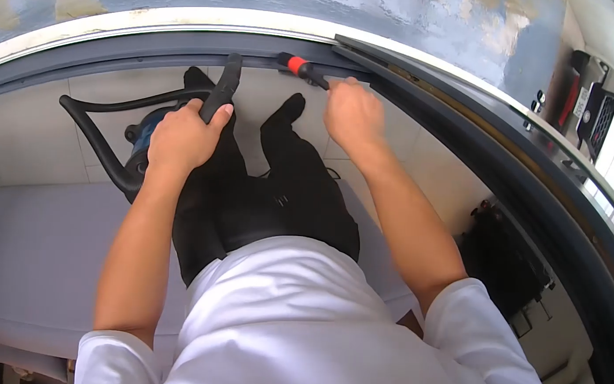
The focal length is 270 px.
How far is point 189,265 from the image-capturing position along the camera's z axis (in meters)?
0.431

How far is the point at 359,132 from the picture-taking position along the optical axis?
0.345m

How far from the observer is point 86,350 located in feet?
0.604

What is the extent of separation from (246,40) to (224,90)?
0.643ft

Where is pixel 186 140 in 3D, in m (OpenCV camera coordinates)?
(-0.149, -0.066, 0.309)

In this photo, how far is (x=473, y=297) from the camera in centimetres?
25.0

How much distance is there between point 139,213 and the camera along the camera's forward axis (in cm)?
26.5

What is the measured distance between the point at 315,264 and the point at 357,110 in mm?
205

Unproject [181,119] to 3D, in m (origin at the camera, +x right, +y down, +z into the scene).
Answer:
(-0.162, -0.096, 0.317)

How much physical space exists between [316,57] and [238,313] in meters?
0.503

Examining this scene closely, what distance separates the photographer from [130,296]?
0.792ft

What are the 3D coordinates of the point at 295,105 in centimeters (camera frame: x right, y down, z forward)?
(-4.4, -37.2, 111.8)

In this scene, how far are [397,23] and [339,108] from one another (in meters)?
1.226

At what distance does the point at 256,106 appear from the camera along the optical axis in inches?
45.22

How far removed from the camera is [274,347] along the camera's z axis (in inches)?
7.79

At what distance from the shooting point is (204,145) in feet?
1.096
